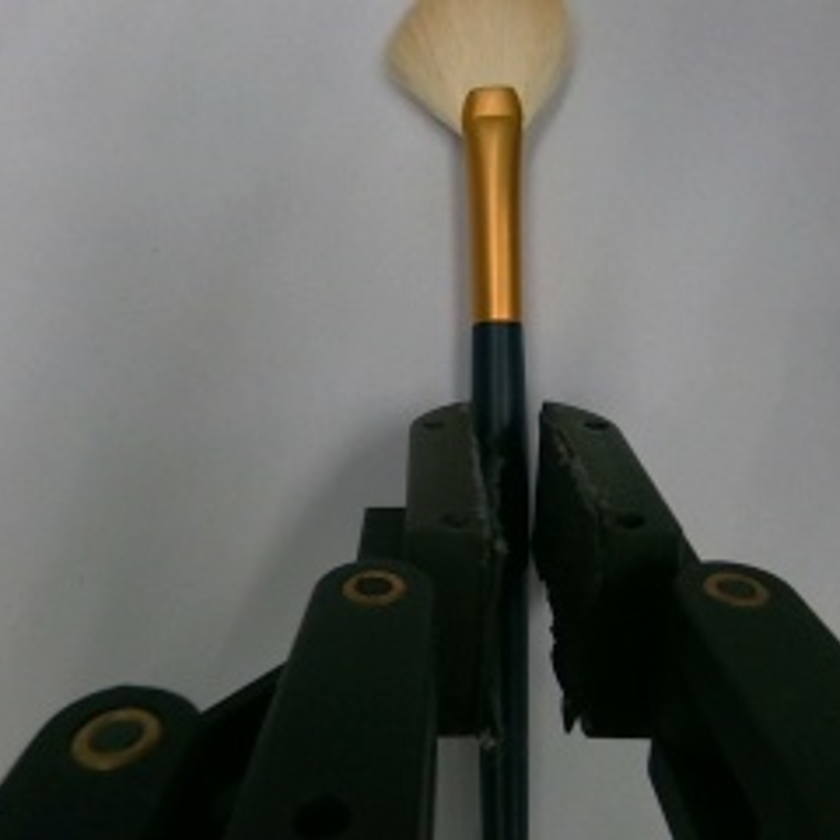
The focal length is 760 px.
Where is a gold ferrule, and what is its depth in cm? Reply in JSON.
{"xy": [495, 110], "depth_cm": 9.7}
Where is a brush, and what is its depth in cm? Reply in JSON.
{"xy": [481, 50], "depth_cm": 11.2}
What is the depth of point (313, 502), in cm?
11.0
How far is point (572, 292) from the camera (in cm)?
11.5
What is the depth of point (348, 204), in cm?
11.5
